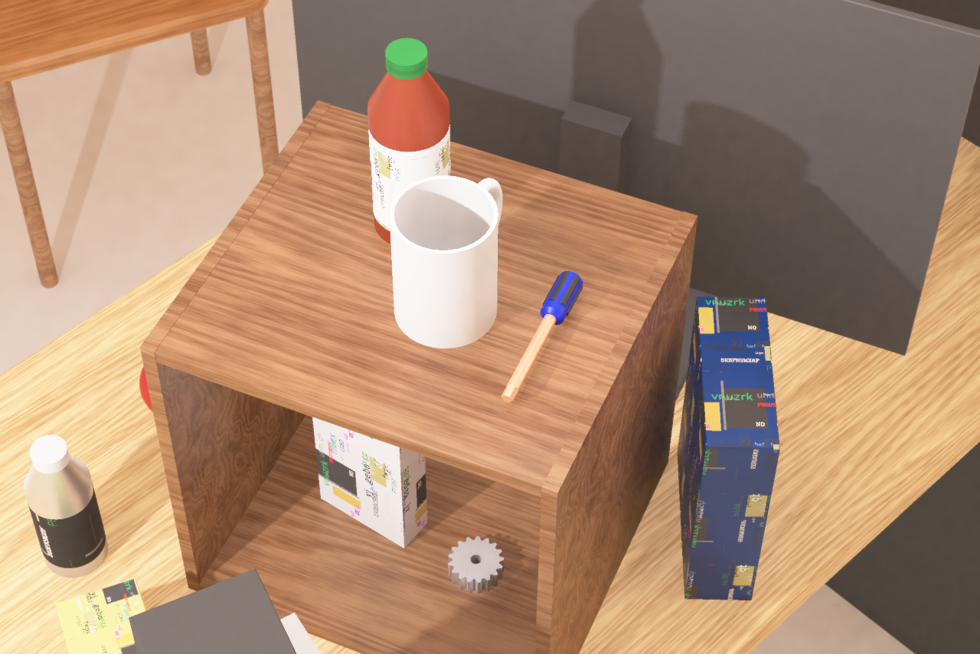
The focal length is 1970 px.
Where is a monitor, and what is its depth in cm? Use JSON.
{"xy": [704, 126], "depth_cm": 164.6}
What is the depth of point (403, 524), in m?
1.678
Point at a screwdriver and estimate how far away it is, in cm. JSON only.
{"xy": [550, 316], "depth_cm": 145.2}
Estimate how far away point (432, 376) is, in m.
1.433
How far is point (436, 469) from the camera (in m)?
1.761
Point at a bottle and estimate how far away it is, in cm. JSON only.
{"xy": [64, 509], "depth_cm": 162.4}
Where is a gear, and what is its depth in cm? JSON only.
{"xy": [475, 564], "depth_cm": 167.3}
